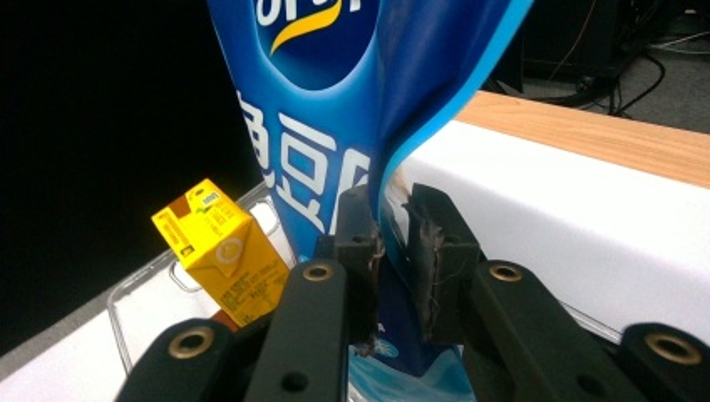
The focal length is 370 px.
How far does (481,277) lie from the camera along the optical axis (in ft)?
0.233

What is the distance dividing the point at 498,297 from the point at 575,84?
164.3 cm

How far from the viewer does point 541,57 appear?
137.8 cm

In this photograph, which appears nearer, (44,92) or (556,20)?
(44,92)

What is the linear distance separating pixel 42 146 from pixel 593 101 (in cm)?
168.6

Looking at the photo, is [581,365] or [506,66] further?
[506,66]

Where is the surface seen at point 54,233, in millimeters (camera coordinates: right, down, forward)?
(-615, 68, 740)

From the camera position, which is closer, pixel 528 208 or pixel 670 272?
pixel 670 272

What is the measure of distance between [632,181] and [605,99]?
54.48 inches

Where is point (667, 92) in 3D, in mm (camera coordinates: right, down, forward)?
(1127, -388, 1302)

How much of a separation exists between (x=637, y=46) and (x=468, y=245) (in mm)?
1778

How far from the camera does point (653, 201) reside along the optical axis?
252mm

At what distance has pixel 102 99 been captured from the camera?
748 mm

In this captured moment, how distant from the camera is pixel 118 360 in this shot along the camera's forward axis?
28.6cm

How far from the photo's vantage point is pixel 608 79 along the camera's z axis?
1375mm

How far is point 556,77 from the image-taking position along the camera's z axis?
4.626ft

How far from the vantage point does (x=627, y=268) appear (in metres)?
0.224

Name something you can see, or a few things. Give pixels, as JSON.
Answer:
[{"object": "blue bag", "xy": [335, 108]}]
